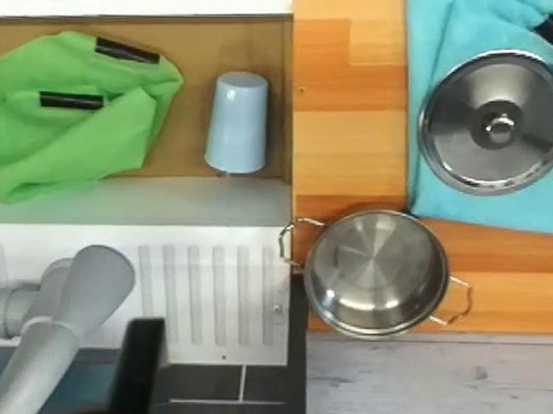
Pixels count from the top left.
If a tool must reach the pale blue cup from the side facing the lid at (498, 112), is that left or right, from the camera's view?
A: right
B: left
=> A: right
If we want the lid and the pale blue cup less likely to touch, which way should the pale blue cup be nudged sideways in the picture, right or left?
A: left
B: right
=> A: left
